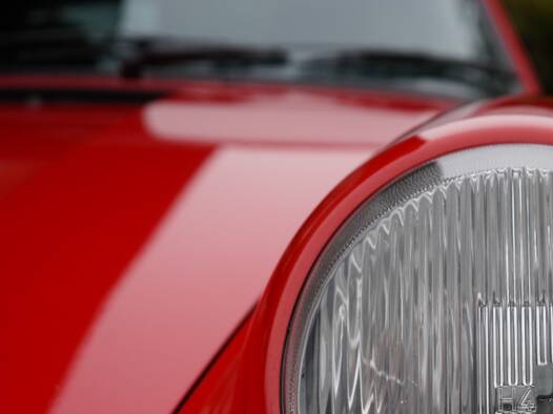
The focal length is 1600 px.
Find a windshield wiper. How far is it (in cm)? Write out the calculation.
Pixel: (412, 66)
Edges: (303, 58), (515, 77)
Size in pixels = √((515 − 303)² + (77 − 58)²) = 213 px
Physical size ≈ 29.8 cm
Distance = focal length × physical size ÷ size in pixels = 1600 × 29.8 ÷ 213 = 223.8 cm
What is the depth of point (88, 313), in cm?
162.0
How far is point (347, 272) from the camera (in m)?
1.482
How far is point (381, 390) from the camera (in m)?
1.470
